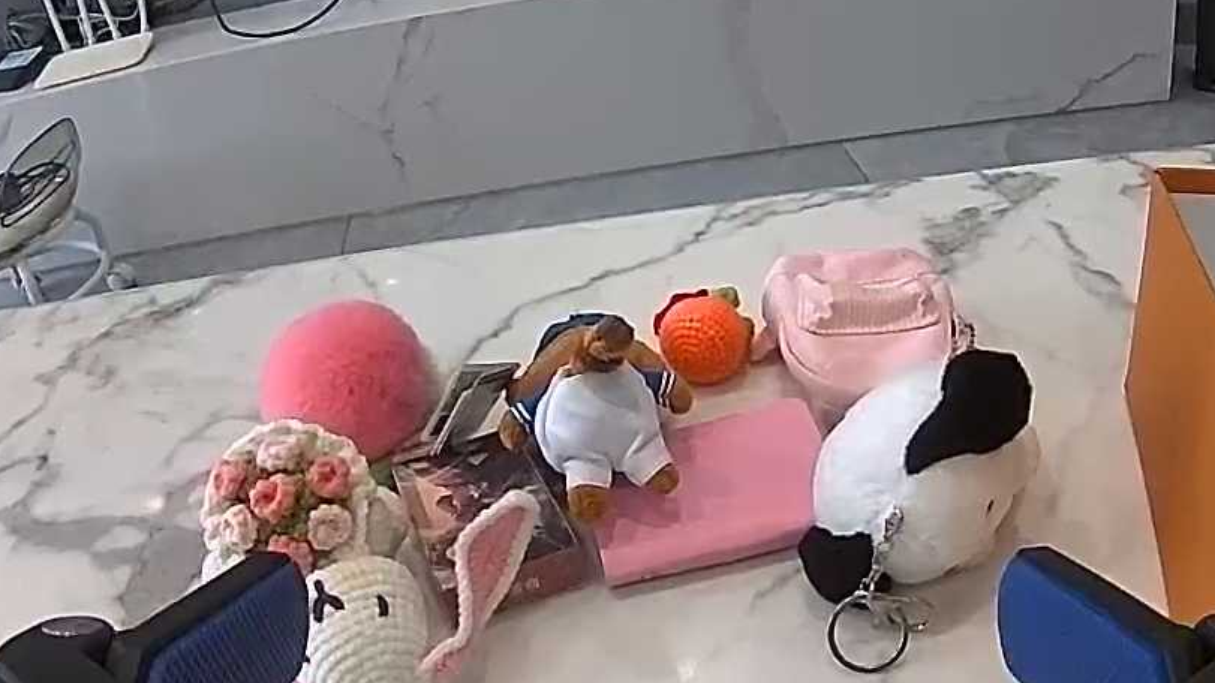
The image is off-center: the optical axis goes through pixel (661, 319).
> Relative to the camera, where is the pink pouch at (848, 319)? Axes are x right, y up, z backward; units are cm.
(8.4, -1.0, -50.1)
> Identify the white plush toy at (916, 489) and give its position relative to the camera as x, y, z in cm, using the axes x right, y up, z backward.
(8.5, -6.5, -36.8)
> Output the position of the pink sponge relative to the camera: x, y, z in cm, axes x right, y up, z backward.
(-13.4, -3.0, -46.5)
